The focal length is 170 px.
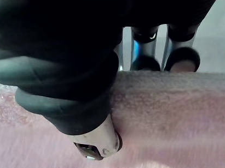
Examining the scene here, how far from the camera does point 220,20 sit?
5.65 inches

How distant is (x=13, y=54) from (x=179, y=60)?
0.348ft

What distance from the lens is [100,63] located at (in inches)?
2.44

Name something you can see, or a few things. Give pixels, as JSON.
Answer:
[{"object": "towel", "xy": [189, 118]}]

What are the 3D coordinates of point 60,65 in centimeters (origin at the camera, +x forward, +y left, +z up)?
(5.3, 1.6, 0.6)

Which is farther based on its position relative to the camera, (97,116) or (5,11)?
(97,116)

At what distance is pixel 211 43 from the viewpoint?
5.74 inches

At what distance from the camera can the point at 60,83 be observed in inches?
2.22

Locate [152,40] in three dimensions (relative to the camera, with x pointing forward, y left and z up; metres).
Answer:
(0.130, -0.030, 0.032)

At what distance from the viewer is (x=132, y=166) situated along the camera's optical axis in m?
0.11

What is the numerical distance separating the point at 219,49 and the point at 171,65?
5.6cm

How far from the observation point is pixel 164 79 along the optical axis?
0.395 feet

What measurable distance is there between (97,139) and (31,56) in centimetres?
4.8

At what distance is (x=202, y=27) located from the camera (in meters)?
0.14

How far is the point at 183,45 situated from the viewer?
0.12 metres

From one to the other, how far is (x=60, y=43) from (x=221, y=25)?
14.6cm

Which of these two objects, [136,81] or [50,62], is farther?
[136,81]

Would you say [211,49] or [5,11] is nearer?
[5,11]
